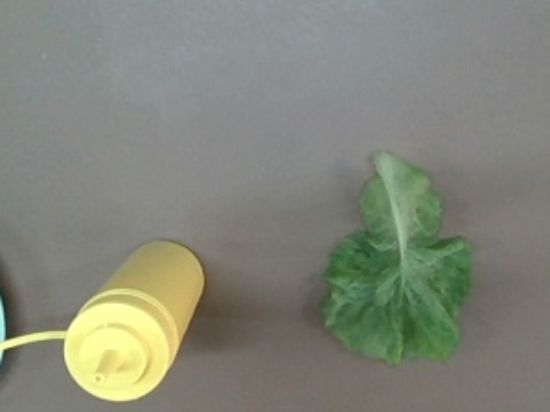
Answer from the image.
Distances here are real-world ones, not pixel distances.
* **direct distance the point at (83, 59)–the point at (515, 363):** 41.8 centimeters.
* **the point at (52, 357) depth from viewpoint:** 59.0 centimeters.
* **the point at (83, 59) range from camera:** 54.7 centimeters.
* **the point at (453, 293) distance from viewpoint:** 55.6 centimeters.
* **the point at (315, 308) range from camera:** 57.3 centimeters.
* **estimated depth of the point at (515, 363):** 57.2 centimeters.
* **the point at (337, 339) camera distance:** 57.6 centimeters.
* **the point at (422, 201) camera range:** 53.3 centimeters.
